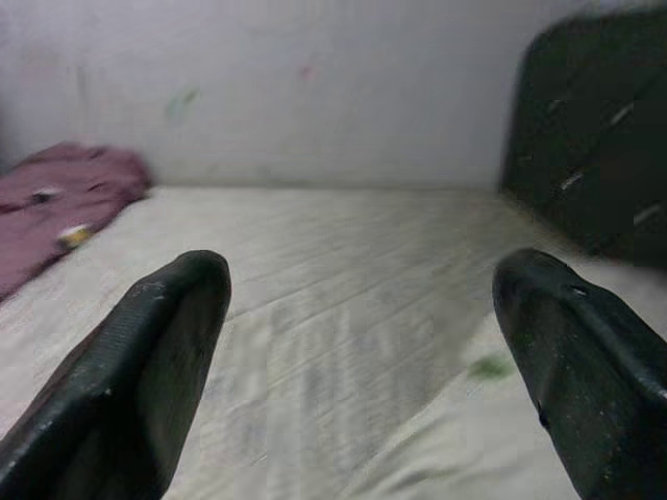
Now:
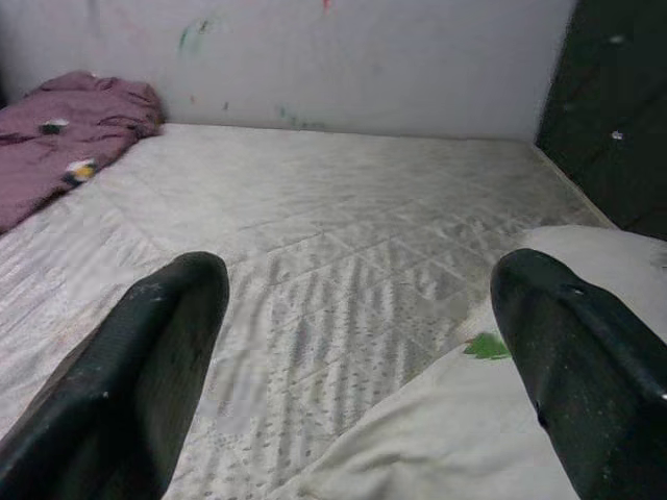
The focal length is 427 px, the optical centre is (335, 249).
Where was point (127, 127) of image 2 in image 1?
[116, 192]
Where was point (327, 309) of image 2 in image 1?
[331, 353]
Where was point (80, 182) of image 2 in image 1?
[75, 247]
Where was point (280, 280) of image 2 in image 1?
[284, 329]
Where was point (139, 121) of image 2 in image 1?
[127, 186]
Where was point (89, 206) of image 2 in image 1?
[86, 270]
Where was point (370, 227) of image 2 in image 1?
[361, 274]
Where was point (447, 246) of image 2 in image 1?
[436, 286]
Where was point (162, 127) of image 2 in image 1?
[149, 191]
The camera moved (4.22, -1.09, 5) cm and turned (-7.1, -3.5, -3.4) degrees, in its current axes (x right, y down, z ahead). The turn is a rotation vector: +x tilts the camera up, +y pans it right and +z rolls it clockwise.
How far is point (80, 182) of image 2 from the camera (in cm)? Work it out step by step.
Same point in image 1: (75, 247)
Lens distortion: small
Without the rotation = (75, 247) rotated by (7.1, 3.5, 3.4) degrees = (109, 180)
Shift in x = 109 − 80 = 29 px
Pixels from centre = 109 − 335 = -226 px
Depth = (focal length × move right − pixels from centre × move ahead) / shift = (427 × 4.22 − (-226) × 5) / 29 = (1801.94 − (-1130)) / 29 = 2931.94 / 29 = 101.1 cm
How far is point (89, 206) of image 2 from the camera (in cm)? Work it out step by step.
Same point in image 1: (86, 270)
Lens distortion: small
Without the rotation = (86, 270) rotated by (7.1, 3.5, 3.4) degrees = (120, 204)
Shift in x = 120 − 89 = 31 px
Pixels from centre = 120 − 335 = -215 px
Depth = (focal length × move right − pixels from centre × move ahead) / shift = (427 × 4.22 − (-215) × 5) / 31 = (1801.94 − (-1075)) / 31 = 2876.94 / 31 = 92.8 cm
